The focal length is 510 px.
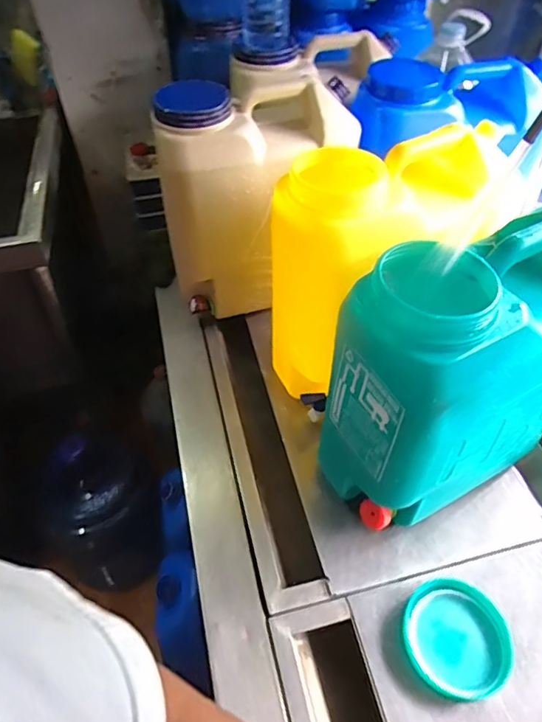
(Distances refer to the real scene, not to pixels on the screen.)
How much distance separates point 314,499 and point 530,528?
313 mm

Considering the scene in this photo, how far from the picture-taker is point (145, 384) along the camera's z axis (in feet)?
5.056

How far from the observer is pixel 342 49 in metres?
0.987

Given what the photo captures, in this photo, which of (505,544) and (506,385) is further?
(505,544)

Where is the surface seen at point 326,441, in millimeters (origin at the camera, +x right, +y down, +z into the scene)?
(79, 112, 750)

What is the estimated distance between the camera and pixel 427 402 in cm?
49.5

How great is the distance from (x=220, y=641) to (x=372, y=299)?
48.8 cm

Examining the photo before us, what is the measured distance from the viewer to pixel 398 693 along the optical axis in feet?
2.187

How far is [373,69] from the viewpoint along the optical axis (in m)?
0.831

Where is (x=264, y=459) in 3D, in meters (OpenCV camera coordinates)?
(-0.012, 0.164, 0.898)

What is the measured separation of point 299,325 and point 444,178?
287 millimetres

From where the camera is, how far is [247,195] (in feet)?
2.666

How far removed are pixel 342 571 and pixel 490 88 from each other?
86.3cm

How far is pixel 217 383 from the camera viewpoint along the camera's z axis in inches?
39.55

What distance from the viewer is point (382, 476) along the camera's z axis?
0.629 metres

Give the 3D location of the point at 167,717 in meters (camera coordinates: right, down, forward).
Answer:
(-0.050, 0.171, 0.268)

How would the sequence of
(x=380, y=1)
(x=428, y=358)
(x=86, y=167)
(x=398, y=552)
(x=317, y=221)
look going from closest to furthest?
1. (x=428, y=358)
2. (x=317, y=221)
3. (x=398, y=552)
4. (x=380, y=1)
5. (x=86, y=167)

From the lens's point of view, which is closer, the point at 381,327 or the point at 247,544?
the point at 381,327

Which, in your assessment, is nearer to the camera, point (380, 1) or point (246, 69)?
point (246, 69)

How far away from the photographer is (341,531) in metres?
0.795

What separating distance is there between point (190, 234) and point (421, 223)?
0.435m

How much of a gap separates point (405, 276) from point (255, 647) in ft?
1.657

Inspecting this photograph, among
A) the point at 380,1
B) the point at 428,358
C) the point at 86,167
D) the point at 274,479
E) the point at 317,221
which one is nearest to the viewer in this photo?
the point at 428,358
